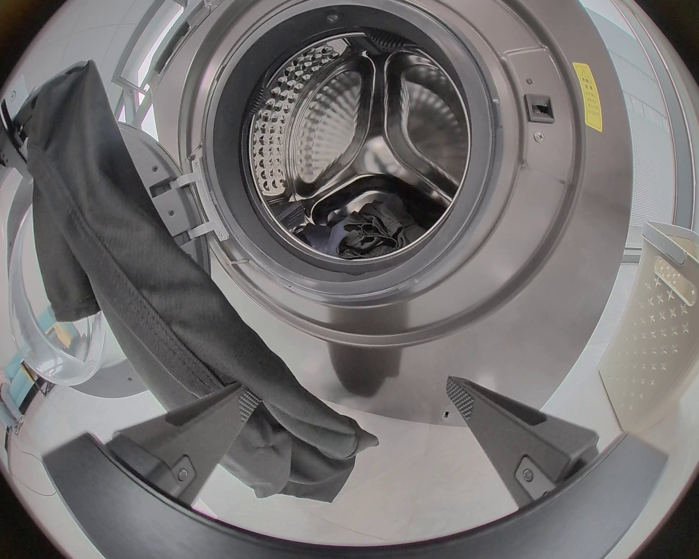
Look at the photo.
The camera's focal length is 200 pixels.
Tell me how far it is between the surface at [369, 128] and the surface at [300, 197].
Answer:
10.2 in
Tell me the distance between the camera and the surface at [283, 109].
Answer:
14.0 in
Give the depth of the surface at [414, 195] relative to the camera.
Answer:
15.4 in
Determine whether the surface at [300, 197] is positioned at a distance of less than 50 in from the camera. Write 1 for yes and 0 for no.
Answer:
1
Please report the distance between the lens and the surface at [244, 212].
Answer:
9.9 in
